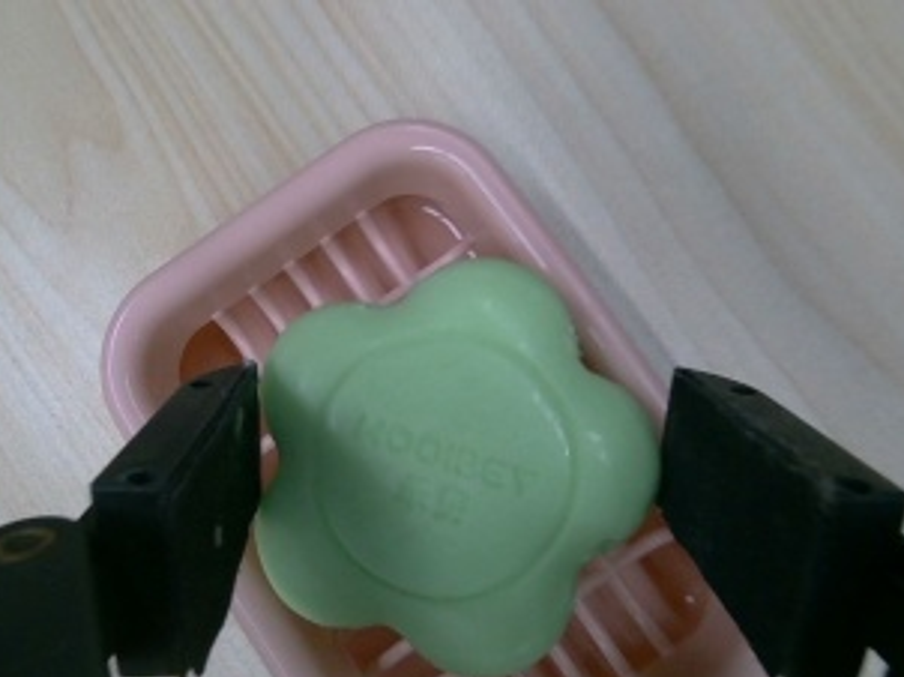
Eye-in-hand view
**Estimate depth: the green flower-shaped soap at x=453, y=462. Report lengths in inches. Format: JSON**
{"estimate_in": 3.8}

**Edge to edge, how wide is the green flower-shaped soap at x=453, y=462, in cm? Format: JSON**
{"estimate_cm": 5.9}

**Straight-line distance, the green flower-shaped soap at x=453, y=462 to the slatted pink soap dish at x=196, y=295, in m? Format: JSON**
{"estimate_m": 0.059}

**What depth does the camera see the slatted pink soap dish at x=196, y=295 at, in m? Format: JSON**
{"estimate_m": 0.121}

